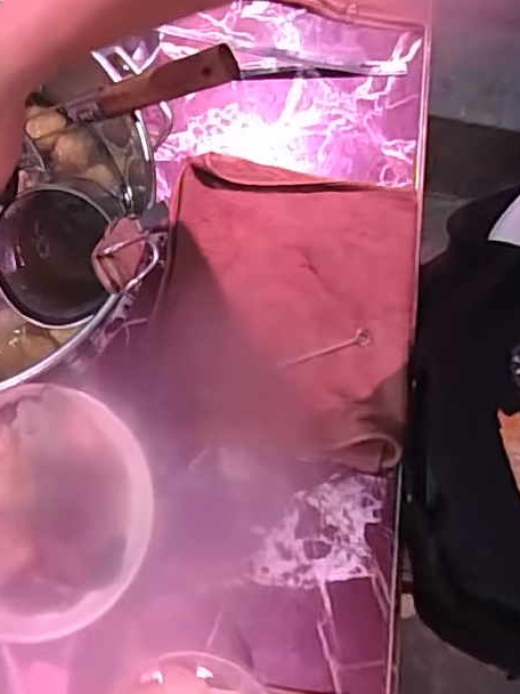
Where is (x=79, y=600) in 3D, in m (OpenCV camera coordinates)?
(-0.133, 0.182, 0.473)

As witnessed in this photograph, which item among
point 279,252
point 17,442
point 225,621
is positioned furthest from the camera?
point 279,252

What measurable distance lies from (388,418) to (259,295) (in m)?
0.15

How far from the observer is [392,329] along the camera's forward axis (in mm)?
625

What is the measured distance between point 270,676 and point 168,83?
18.07 inches

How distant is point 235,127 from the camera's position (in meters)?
0.64

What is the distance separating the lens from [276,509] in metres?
0.57

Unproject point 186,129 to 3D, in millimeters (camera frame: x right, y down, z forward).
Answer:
(-75, -220, 626)

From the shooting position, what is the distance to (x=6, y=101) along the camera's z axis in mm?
358

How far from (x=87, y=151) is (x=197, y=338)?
228 mm

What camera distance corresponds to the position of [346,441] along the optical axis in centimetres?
57.8

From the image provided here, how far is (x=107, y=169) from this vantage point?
63.4cm

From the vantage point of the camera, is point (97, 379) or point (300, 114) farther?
point (300, 114)

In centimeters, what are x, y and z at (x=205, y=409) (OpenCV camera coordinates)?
(-5.1, 5.2, 57.2)

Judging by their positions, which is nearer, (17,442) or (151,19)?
(151,19)

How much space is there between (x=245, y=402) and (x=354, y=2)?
449 mm

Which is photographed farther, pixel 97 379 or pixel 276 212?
pixel 276 212

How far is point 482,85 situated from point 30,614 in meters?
1.75

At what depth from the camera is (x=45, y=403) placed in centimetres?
47.6

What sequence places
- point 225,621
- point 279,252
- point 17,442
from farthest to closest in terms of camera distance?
point 279,252 → point 225,621 → point 17,442

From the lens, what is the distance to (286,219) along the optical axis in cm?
62.3

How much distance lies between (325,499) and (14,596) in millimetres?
265

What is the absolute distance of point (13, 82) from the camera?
0.35 meters
